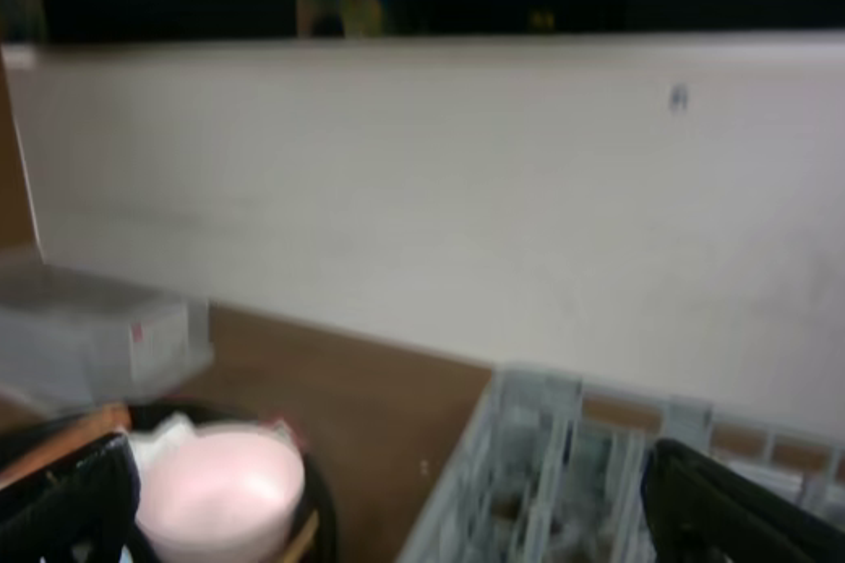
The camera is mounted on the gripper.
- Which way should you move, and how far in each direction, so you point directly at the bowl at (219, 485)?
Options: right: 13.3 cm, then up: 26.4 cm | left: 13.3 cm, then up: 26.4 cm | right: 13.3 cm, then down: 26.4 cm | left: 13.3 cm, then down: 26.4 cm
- left: 13.3 cm, then down: 26.4 cm
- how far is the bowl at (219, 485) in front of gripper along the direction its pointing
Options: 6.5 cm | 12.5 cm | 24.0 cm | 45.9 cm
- 24.0 cm
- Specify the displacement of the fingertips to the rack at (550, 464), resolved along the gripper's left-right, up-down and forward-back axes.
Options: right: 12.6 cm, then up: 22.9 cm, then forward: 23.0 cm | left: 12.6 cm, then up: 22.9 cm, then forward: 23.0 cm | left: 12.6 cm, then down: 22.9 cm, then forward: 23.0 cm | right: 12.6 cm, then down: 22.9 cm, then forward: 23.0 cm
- right: 12.6 cm, then down: 22.9 cm, then forward: 23.0 cm
